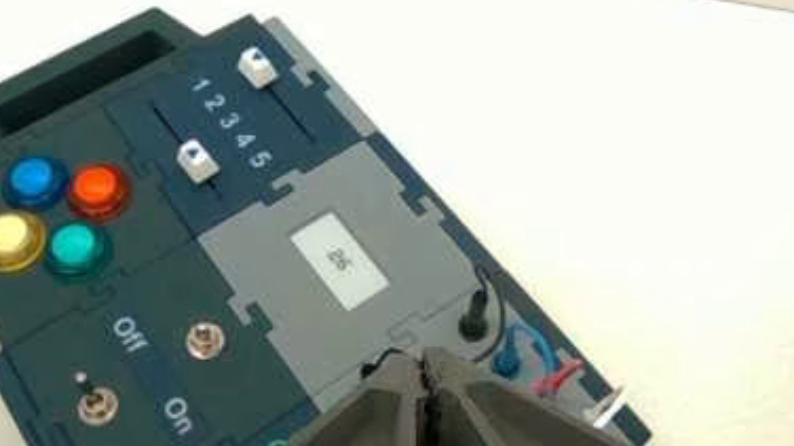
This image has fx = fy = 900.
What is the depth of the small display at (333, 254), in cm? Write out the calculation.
Actual size ≈ 4.9 cm
Opposite edges: (309, 222), (369, 299)
Size in pixels = √((369 - 309)² + (299 - 222)²) = 98 px
Depth = focal length × actual size / size in pixels = 900 × 4.9 / 98 = 45.0 cm
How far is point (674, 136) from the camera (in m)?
0.567
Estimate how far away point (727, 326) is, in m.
0.498
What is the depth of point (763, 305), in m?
0.504
